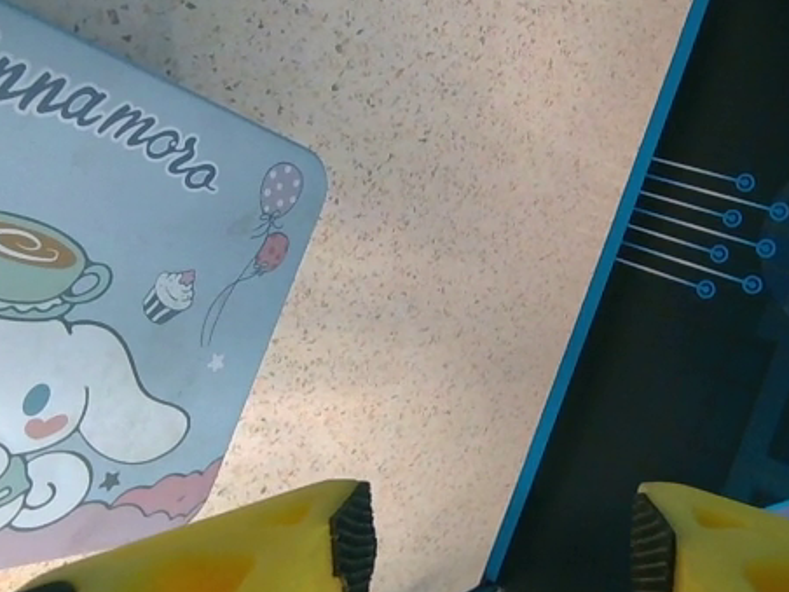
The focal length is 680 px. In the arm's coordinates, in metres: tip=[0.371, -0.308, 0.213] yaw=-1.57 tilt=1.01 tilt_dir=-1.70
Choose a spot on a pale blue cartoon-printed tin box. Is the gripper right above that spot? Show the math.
Pale blue cartoon-printed tin box: at (124, 226)
Where the gripper would land: (34, 254)
Offset right in the image ≈ 0.021 m
Offset up in the image ≈ -0.002 m
Image right, in the arm's axes = (cos(yaw), sin(yaw)) = (cos(-1.57), sin(-1.57)) = (0.001, -1.000)
Image up, in the arm's axes = (-sin(yaw), cos(yaw)) = (1.000, 0.001)
Move = offset right × image right + offset up × image up = 0.021 × (0.001, -1.000) + (-0.002) × (1.000, 0.001) = (-0.002, -0.021) m
New position = tip + move = (0.371, -0.308) + (-0.002, -0.021) = (0.369, -0.329) m
Length of the move = √((-0.002)² + (-0.021)²) = 0.021 m
Lined up (within 0.02 m)? 0.021 ≥ 0.02, so no
